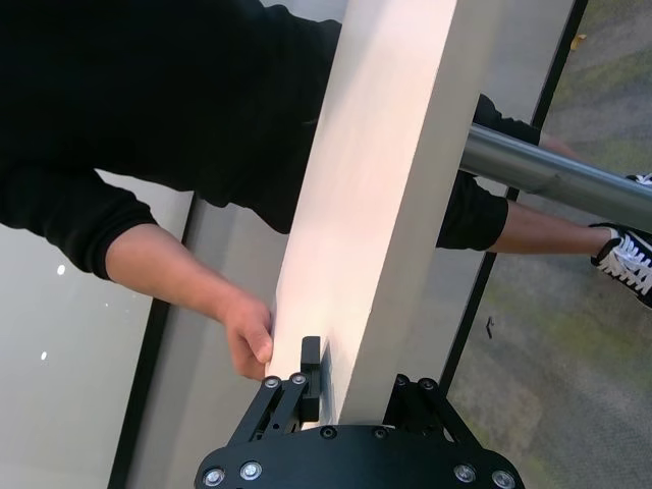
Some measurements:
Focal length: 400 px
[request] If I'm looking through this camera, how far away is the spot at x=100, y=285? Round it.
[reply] 1.18 m, roughly.
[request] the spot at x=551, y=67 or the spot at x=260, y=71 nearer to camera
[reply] The spot at x=260, y=71 is the nearer one.
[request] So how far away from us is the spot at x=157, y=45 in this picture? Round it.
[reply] 0.50 m, roughly.
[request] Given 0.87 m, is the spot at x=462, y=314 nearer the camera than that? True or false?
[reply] false
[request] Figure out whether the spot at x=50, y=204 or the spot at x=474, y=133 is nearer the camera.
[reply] The spot at x=474, y=133 is the nearer one.
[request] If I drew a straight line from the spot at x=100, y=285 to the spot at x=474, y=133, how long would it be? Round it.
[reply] It's about 1.22 m.
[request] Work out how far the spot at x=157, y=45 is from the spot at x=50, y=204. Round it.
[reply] About 0.25 m.
